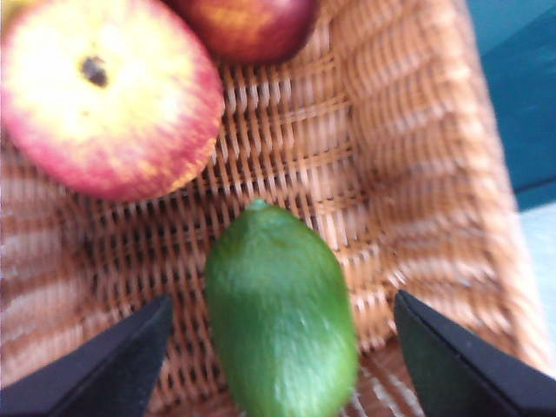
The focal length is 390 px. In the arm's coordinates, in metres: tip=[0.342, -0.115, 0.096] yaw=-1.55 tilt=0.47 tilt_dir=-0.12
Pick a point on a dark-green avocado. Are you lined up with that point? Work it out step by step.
Dark-green avocado: at (282, 326)
Spot straight below the gripper: (285, 299)
Gap right in the picture ≈ -0.001 m
Gap up in the picture ≈ -0.008 m
Picture right, in the arm's axes = (cos(yaw), sin(yaw)) = (cos(-1.55), sin(-1.55)) = (0.021, -1.000)
Picture up, in the arm's axes = (-sin(yaw), cos(yaw)) = (1.000, 0.021)
Move = gap right × picture right + gap up × picture up = -0.001 × (0.021, -1.000) + (-0.008) × (1.000, 0.021) = (-0.008, 0.001) m
Target = tip + move = (0.342, -0.115) + (-0.008, 0.001) = (0.334, -0.114) m
Distance to move = √((-0.008)² + 0.001²) = 0.008 m
Lined up (within 0.02 m)? 0.008 < 0.02, so yes
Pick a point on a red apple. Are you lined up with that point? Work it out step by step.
Red apple: at (113, 103)
Spot straight below the gripper: (285, 299)
Gap right in the picture ≈ -0.053 m
Gap up in the picture ≈ 0.061 m
Picture right, in the arm's axes = (cos(yaw), sin(yaw)) = (cos(-1.55), sin(-1.55)) = (0.021, -1.000)
Picture up, in the arm's axes = (-sin(yaw), cos(yaw)) = (1.000, 0.021)
Move = gap right × picture right + gap up × picture up = -0.053 × (0.021, -1.000) + 0.061 × (1.000, 0.021) = (0.060, 0.054) m
Target = tip + move = (0.342, -0.115) + (0.060, 0.054) = (0.402, -0.061) m
Distance to move = √(0.060² + 0.054²) = 0.081 m
Lined up (within 0.02 m)? 0.081 ≥ 0.02, so no
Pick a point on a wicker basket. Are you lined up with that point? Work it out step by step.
Wicker basket: at (366, 135)
Spot straight below the gripper: (285, 299)
Gap right in the picture ≈ 0.041 m
Gap up in the picture ≈ 0.071 m
Picture right, in the arm's axes = (cos(yaw), sin(yaw)) = (cos(-1.55), sin(-1.55)) = (0.021, -1.000)
Picture up, in the arm's axes = (-sin(yaw), cos(yaw)) = (1.000, 0.021)
Move = gap right × picture right + gap up × picture up = 0.041 × (0.021, -1.000) + 0.071 × (1.000, 0.021) = (0.072, -0.040) m
Target = tip + move = (0.342, -0.115) + (0.072, -0.040) = (0.414, -0.155) m
Distance to move = √(0.072² + (-0.040)²) = 0.082 m
Lined up (within 0.02 m)? 0.082 ≥ 0.02, so no
